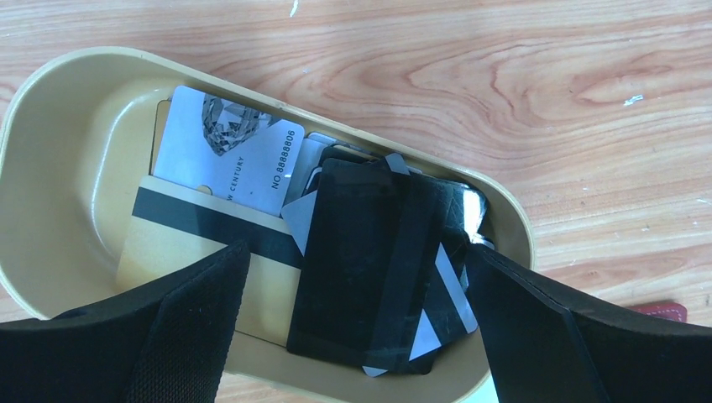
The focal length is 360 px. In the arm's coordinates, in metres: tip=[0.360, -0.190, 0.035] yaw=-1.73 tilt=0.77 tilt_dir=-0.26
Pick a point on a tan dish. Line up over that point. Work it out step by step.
Tan dish: at (80, 117)
Where the gripper would land: (360, 250)
Offset right in the image ≈ -0.117 m
Offset up in the image ≈ 0.052 m
Image right, in the arm's axes = (cos(yaw), sin(yaw)) = (cos(-1.73), sin(-1.73)) = (-0.159, -0.987)
Image up, in the arm's axes = (-sin(yaw), cos(yaw)) = (0.987, -0.159)
Move = offset right × image right + offset up × image up = -0.117 × (-0.159, -0.987) + 0.052 × (0.987, -0.159) = (0.070, 0.107) m
Goal = tip + move = (0.360, -0.190) + (0.070, 0.107) = (0.430, -0.083) m
Length of the move = √(0.070² + 0.107²) = 0.128 m
Lined up before the move (within 0.02 m)? 0.128 ≥ 0.02, so no
